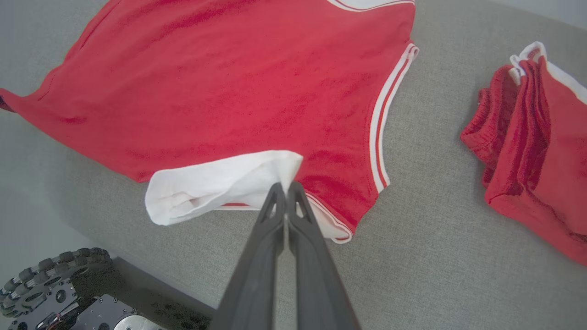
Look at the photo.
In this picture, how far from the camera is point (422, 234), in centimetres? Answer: 21.4 cm.
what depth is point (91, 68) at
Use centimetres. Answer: 28.2 cm.
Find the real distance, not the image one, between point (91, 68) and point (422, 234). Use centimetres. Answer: 44.5 cm.
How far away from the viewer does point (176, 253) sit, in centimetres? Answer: 23.7 cm.
